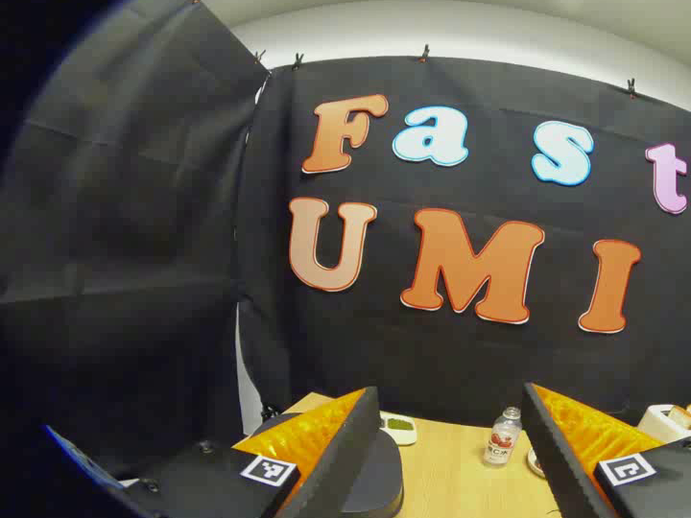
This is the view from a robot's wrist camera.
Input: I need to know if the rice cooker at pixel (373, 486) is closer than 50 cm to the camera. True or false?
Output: True
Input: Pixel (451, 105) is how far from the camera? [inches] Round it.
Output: It's 31 in away.
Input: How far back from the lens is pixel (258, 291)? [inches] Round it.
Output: It's 44 in away.
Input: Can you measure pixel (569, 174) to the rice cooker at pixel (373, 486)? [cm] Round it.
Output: Approximately 88 cm.
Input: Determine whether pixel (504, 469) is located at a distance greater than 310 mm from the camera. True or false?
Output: True
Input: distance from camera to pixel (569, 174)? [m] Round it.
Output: That's 0.61 m.
